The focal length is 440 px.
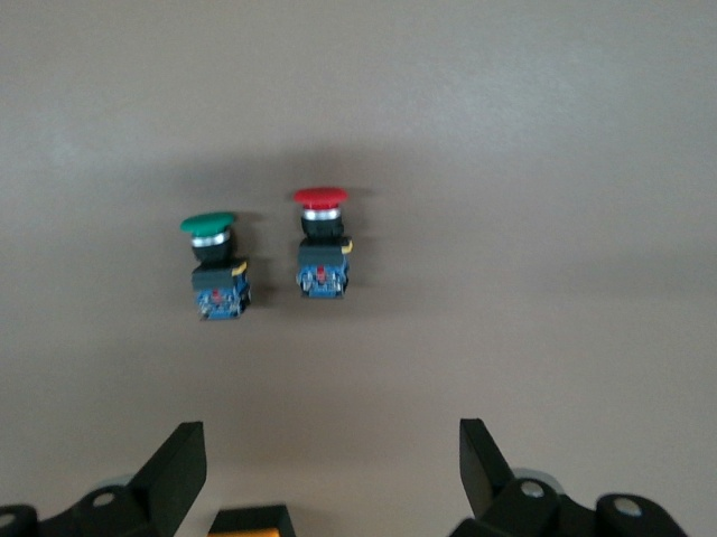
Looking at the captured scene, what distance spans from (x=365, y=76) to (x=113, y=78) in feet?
0.611

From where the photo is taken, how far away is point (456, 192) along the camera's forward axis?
0.320 meters

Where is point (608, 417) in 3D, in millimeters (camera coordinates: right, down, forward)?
(209, 125, 363)

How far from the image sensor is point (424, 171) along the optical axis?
1.044 ft

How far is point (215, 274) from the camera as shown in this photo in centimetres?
32.5

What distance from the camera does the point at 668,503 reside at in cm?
38.4

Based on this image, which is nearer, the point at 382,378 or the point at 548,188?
the point at 548,188

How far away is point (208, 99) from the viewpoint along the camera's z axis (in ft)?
1.035

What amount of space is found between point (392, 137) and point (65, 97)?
248mm

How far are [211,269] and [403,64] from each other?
203 mm

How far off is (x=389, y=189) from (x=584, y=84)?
0.150 m

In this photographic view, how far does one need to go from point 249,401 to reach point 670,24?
42.3cm

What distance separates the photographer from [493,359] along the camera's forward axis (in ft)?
1.170

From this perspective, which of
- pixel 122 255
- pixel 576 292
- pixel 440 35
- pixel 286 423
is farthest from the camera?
pixel 286 423

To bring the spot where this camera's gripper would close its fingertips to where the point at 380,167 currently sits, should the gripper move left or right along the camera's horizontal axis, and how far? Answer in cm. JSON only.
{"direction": "right", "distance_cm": 2.5}

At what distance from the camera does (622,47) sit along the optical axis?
11.14 inches

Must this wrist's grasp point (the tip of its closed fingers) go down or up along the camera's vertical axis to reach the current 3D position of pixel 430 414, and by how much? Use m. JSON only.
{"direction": "down", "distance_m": 0.066}

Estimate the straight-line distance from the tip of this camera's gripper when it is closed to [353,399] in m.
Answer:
0.222

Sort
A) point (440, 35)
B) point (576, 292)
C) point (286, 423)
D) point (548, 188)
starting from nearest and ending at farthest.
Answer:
point (440, 35)
point (548, 188)
point (576, 292)
point (286, 423)

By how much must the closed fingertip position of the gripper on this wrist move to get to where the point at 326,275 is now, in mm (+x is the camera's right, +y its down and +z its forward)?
(-14, -56, 154)

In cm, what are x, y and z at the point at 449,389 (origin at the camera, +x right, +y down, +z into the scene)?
(7.5, 10.2, 36.9)

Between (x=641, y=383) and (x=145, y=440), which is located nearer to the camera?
(x=641, y=383)

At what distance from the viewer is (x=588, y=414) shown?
1.194 ft

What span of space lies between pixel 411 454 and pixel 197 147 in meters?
0.318

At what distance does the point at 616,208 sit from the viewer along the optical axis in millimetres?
314

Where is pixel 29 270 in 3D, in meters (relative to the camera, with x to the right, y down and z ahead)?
(-0.285, 0.000, 0.369)

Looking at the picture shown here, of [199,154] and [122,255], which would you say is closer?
[199,154]
